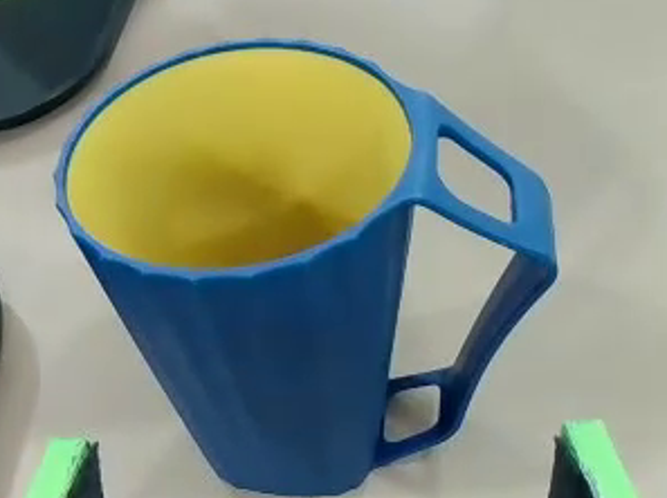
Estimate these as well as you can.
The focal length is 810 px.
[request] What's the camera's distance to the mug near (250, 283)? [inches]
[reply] That's 5.8 inches.
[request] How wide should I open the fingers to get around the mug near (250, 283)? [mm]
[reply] 90 millimeters, roughly.
